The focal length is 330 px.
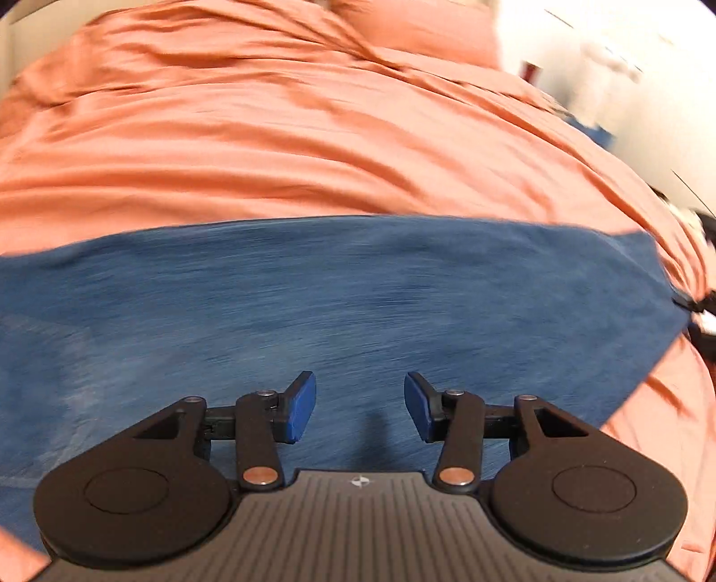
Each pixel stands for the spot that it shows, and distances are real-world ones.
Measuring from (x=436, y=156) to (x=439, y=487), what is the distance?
403 millimetres

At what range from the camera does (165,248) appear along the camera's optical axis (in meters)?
0.236

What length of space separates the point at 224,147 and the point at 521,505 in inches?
15.51

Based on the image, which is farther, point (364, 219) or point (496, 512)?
point (364, 219)

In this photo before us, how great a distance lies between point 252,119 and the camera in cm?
38.2

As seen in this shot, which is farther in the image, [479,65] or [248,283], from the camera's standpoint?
[479,65]

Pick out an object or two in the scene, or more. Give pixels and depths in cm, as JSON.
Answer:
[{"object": "jeans", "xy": [339, 305], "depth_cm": 23.9}, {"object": "orange bed", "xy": [277, 134], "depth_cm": 35.7}]

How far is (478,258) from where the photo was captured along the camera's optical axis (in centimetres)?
29.2

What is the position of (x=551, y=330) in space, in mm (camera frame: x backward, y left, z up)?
(-254, -172, -29)

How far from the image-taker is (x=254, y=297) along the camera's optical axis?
0.753ft

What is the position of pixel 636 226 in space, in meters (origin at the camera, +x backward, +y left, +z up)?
(-0.423, -0.503, 0.126)

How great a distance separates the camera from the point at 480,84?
750 mm

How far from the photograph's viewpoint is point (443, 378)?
0.213 m

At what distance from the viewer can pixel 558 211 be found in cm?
37.0

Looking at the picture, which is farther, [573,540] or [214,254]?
[214,254]

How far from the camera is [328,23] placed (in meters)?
0.615

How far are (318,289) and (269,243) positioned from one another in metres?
0.060

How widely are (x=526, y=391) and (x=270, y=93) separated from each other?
554mm
